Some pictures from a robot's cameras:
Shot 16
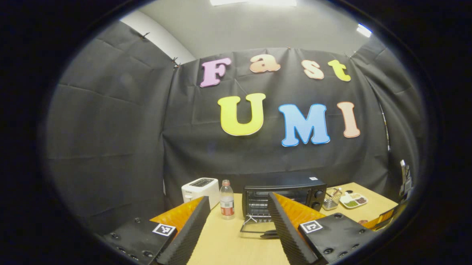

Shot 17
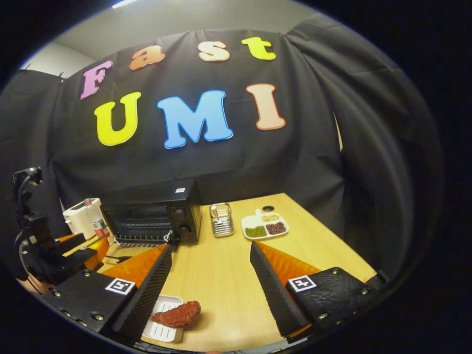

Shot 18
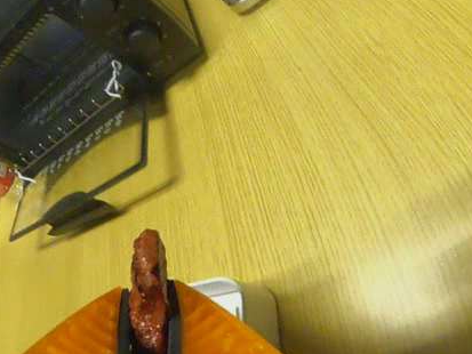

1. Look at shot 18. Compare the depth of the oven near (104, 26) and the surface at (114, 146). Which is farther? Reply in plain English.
The surface at (114, 146) is the farther one.
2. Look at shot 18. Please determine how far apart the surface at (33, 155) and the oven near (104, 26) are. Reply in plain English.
approx 23.4 cm
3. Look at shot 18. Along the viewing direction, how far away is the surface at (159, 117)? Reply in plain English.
39.3 cm, roughly.
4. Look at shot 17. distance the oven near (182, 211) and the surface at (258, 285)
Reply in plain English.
roughly 30.7 cm
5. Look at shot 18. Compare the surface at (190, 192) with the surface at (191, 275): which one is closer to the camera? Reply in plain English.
That's the surface at (191, 275).
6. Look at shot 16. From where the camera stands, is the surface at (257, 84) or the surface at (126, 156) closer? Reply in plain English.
The surface at (126, 156) is the nearer one.
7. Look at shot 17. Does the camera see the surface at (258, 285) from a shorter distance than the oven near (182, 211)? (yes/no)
yes
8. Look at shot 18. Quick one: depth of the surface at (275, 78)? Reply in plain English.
I'd estimate 31.3 cm.
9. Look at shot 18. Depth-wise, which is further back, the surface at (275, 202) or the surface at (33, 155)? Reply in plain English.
The surface at (33, 155) is deeper.
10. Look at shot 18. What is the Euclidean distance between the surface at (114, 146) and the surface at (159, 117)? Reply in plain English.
Roughly 6.2 cm in a straight line.
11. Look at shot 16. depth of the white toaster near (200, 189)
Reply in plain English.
About 53.0 cm from the camera.
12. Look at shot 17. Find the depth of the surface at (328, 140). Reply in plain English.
Around 81.2 cm.
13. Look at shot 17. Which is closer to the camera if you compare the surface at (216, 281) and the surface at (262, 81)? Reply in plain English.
That's the surface at (216, 281).
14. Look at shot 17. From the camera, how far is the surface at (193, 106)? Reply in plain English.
The depth is 69.5 cm.
